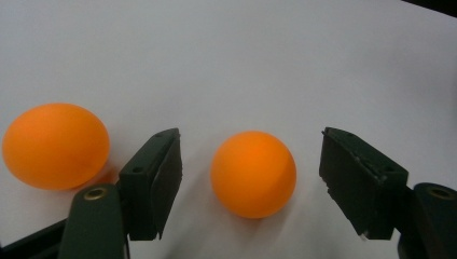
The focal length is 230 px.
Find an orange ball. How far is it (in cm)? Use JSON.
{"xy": [56, 138], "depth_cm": 9.5}
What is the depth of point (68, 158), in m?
0.10
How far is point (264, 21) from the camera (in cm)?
25.1
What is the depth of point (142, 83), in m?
0.17
